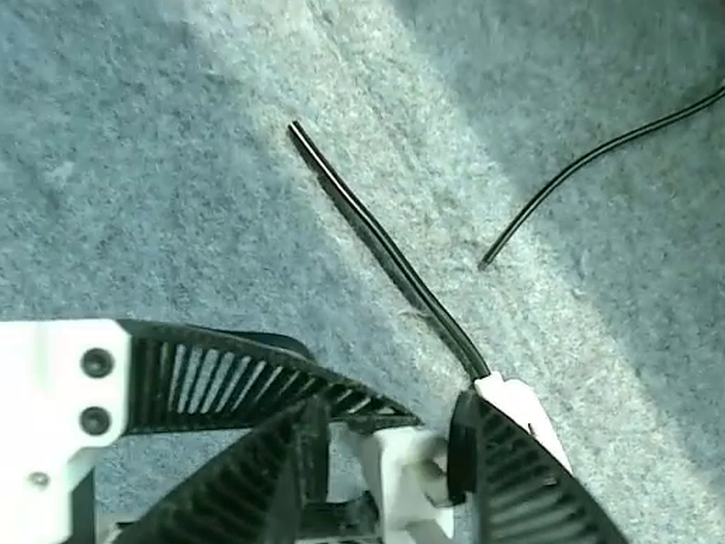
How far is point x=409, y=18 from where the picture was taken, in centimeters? Point x=409, y=18 sits about 26.2 cm away.
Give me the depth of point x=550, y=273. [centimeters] Looks like 27.6 cm.
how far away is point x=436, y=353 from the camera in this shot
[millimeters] 270 mm, roughly.
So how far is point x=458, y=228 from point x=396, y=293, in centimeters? The distance is about 3.8 cm.
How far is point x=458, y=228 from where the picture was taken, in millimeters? I'd say 269 mm.
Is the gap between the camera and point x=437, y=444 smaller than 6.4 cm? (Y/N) N
